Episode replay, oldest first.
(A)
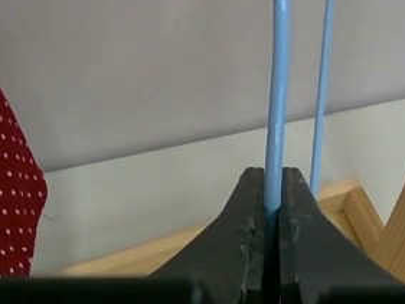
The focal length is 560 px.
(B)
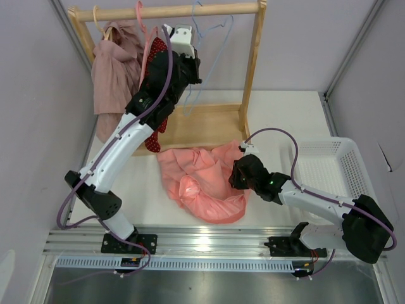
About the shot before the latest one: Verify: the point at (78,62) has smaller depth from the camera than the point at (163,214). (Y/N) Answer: Y.
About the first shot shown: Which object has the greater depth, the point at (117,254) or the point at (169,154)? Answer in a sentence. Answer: The point at (169,154) is the farther one.
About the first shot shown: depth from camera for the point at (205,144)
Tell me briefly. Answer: Somewhere near 70.6 centimeters.
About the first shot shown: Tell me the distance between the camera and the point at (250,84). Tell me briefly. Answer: Depth: 65.7 centimeters.
